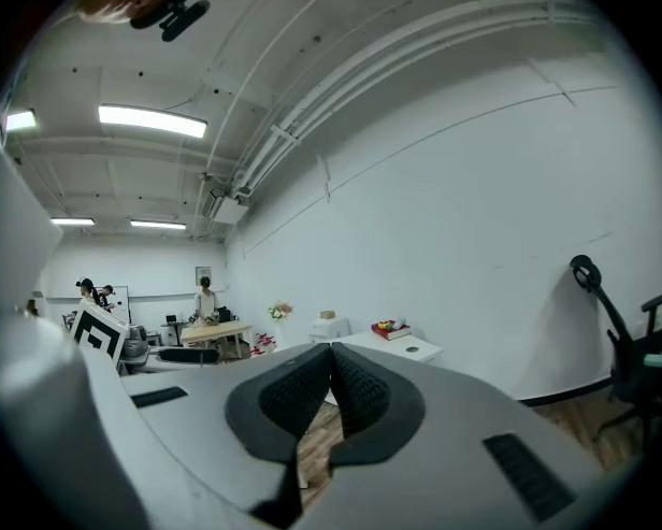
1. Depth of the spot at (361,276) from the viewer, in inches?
57.7 inches
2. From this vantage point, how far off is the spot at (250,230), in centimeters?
328.8 centimeters
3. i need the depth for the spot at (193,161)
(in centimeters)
202.4 centimeters
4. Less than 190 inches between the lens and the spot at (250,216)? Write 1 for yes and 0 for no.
1
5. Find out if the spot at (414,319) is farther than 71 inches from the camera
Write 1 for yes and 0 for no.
0
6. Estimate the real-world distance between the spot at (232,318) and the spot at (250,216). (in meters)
3.074 meters
